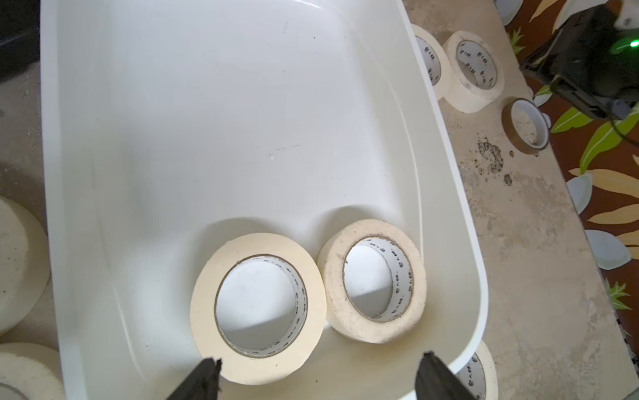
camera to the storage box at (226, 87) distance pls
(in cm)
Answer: 33.8 centimeters
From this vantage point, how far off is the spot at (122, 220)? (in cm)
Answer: 26.0 centimeters
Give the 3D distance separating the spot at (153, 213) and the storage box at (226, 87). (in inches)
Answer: 6.0 inches
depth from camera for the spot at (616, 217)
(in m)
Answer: 0.506 meters
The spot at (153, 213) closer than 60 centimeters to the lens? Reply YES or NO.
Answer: YES
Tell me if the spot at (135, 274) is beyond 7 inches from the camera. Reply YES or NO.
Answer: YES
